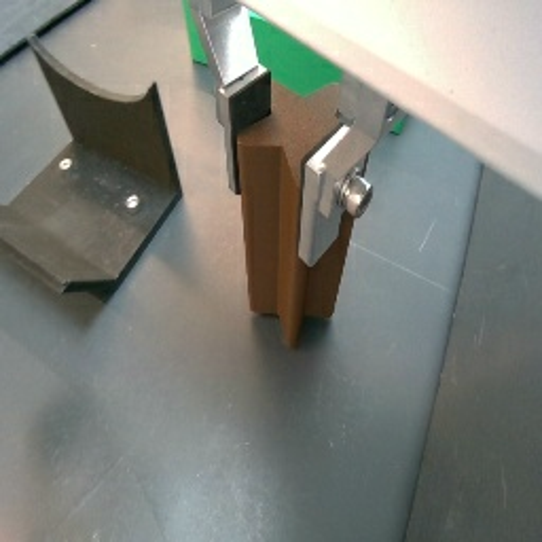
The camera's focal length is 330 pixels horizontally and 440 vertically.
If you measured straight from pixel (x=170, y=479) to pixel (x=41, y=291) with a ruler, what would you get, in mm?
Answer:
About 143 mm.
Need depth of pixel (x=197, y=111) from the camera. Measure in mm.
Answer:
About 319 mm.
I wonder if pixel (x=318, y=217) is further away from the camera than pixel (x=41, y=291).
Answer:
No.
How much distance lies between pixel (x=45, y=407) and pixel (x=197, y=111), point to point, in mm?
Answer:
About 226 mm.
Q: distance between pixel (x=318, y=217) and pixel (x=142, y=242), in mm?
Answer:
About 165 mm.
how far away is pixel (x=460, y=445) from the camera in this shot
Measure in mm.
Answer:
About 156 mm.
